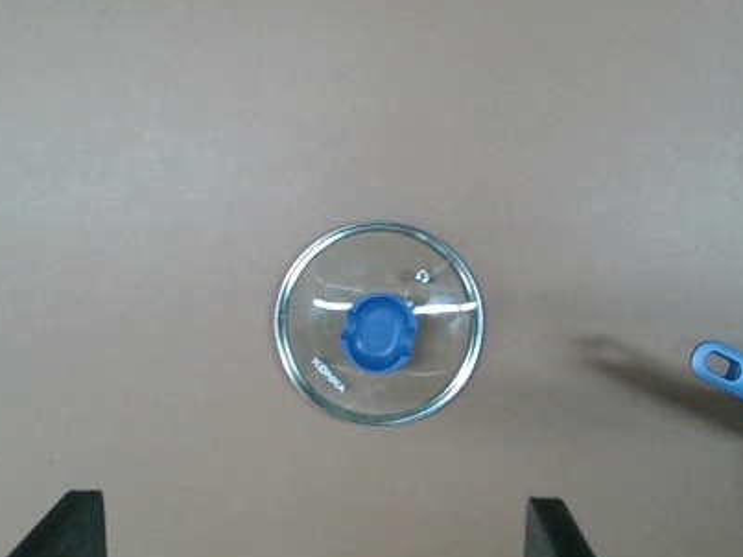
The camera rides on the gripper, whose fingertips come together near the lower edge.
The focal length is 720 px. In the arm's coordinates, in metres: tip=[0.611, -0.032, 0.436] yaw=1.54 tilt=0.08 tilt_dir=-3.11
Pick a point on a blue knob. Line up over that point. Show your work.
Blue knob: pixel (378, 334)
Where the gripper would land: (352, 345)
Error right in the image ≈ 0.020 m
Error up in the image ≈ 0.009 m
Image right, in the arm's axes = (cos(yaw), sin(yaw)) = (cos(1.54), sin(1.54)) = (0.031, 1.000)
Image up, in the arm's axes = (-sin(yaw), cos(yaw)) = (-1.000, 0.031)
Move = error right × image right + error up × image up = 0.020 × (0.031, 1.000) + 0.009 × (-1.000, 0.031) = (-0.008, 0.020) m
New position = tip + move = (0.611, -0.032) + (-0.008, 0.020) = (0.603, -0.012) m
Length of the move = √((-0.008)² + 0.020²) = 0.022 m
Lined up already (within 0.02 m)? 0.022 ≥ 0.02, so no
